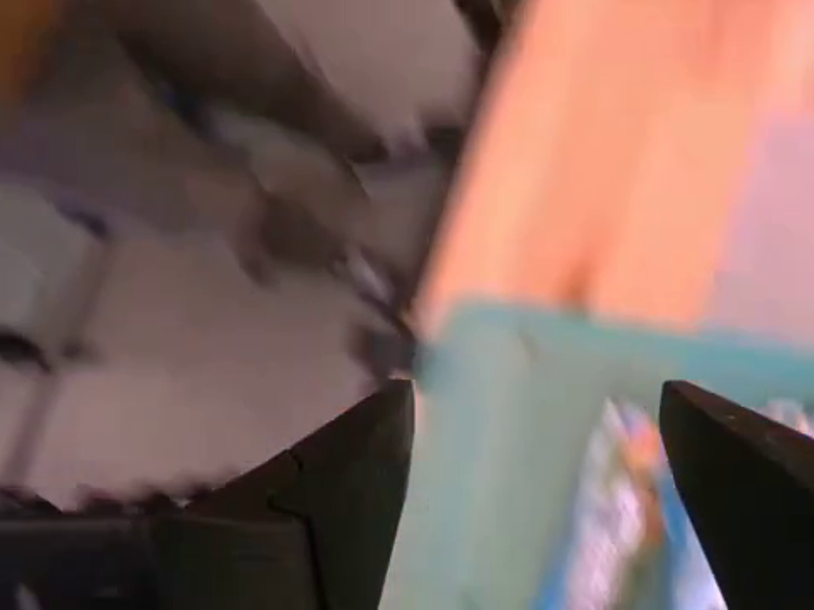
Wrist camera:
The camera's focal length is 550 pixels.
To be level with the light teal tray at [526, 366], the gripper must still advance 16 centimeters.
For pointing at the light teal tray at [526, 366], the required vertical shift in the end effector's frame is down.
